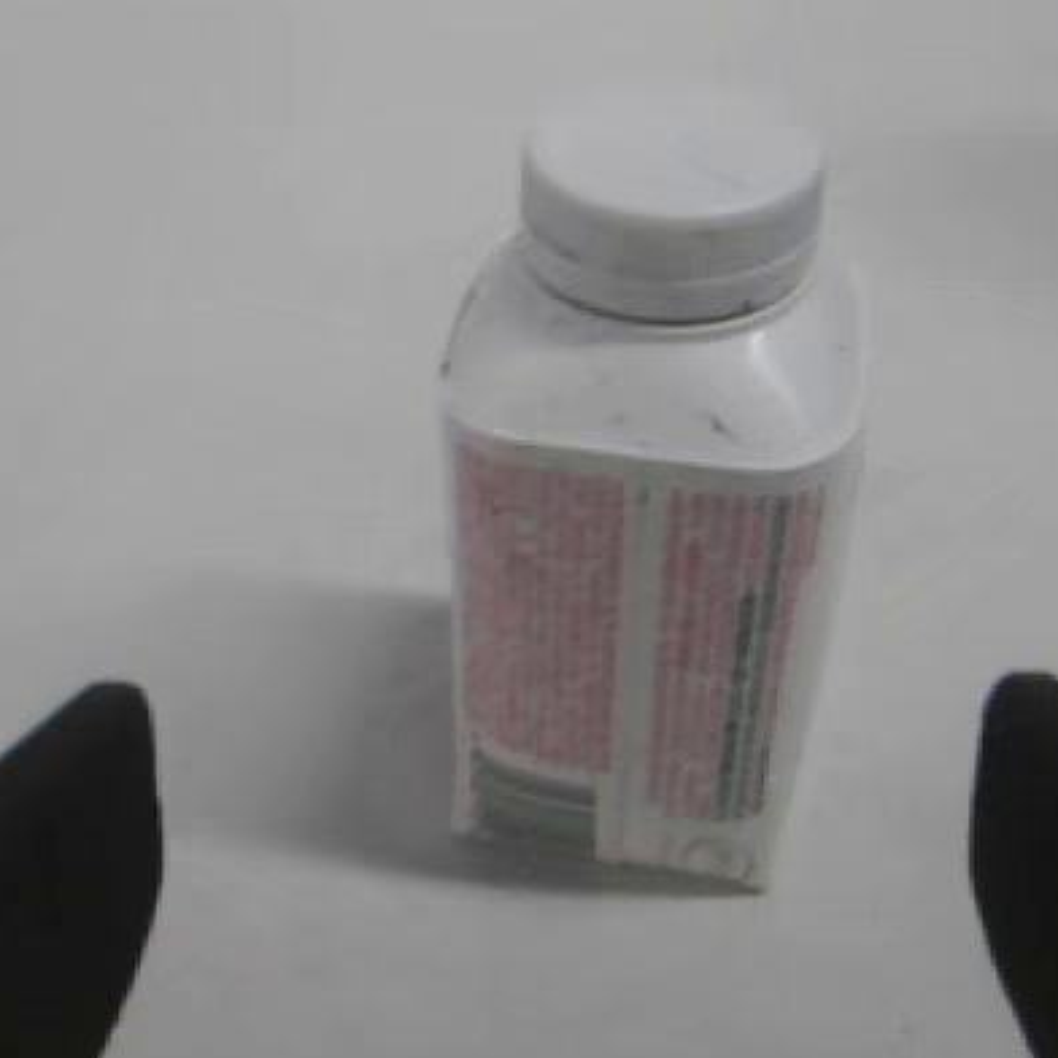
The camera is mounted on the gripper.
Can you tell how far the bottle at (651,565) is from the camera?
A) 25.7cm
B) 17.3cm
B

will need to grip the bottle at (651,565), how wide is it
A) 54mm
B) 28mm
A

